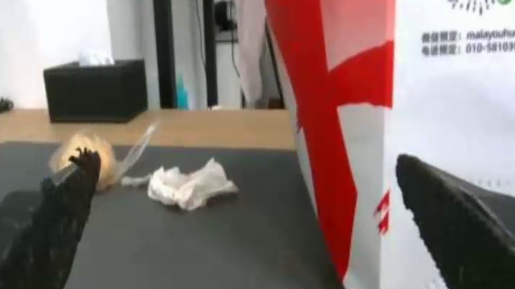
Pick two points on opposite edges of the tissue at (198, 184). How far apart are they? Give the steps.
True size ≈ 11.0 cm
Edges: (148, 194), (228, 179)
Apparent size = √((228 - 148)² + (194 - 179)²) = 81 px
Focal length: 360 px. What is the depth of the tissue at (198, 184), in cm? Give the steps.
Distance = focal length × true size / apparent size = 360 × 11.0 / 81 = 48.9 cm
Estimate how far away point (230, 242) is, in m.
0.388
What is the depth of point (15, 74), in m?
0.994
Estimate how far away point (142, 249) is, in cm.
38.4
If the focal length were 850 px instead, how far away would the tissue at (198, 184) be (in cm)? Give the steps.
Distance = focal length × true size / apparent size = 850 × 11.0 / 81 = 115.4 cm
